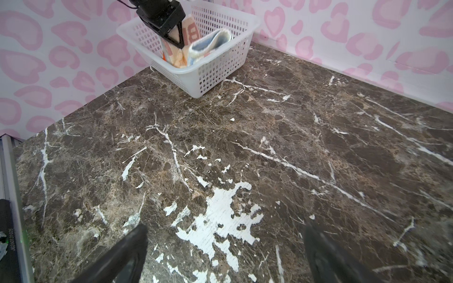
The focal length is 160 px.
Estimate how much forward motion is left before the fingertips come level with the white basket at (197, 78). (in mm) Just the number.
307

With respect to the gripper, is the white basket at (197, 78) located on the left or on the right?
left

How far vertically does the white basket at (197, 78) sit from the gripper's forward line, in the gripper's own frame in mm? Just the number. Positive means down.
-47

